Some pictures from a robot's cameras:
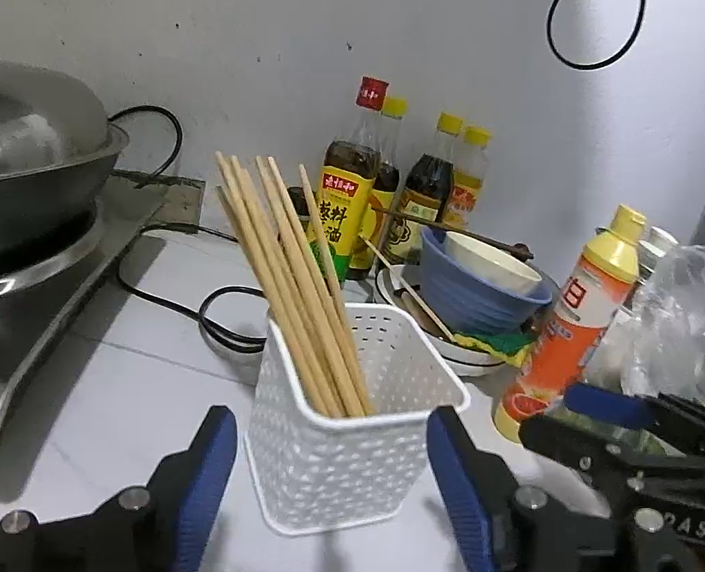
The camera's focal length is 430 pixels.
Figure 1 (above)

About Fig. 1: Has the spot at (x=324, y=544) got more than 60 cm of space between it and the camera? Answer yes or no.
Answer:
no
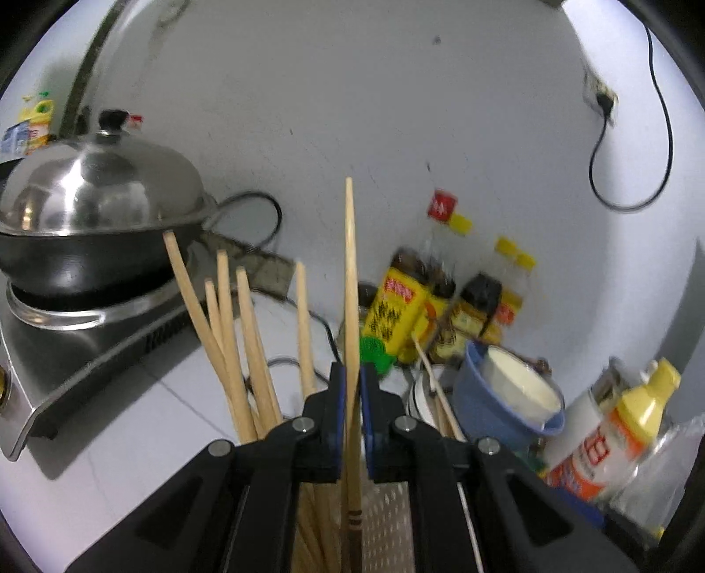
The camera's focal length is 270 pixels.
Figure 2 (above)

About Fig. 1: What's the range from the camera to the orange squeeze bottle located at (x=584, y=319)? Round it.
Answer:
It's about 31 cm away.
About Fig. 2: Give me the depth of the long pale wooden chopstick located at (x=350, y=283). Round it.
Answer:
About 15 cm.
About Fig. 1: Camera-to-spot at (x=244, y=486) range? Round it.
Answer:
26 cm or so.
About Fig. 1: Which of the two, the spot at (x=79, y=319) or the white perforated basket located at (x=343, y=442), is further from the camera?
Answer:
The farther one is the spot at (x=79, y=319).
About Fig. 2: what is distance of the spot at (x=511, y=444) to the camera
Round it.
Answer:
About 21 cm.
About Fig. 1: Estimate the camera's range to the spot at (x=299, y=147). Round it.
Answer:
The camera is 55 cm from the spot at (x=299, y=147).
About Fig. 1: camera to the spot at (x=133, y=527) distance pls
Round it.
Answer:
Somewhere near 6 cm.
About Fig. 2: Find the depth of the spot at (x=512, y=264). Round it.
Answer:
36 cm.
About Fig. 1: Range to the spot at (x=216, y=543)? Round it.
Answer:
21 cm or so.
